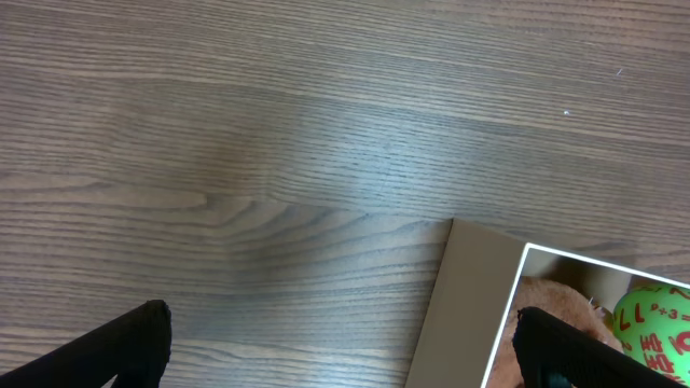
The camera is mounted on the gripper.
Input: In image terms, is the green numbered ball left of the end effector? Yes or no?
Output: no
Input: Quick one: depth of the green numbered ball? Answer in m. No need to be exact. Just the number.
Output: 0.23
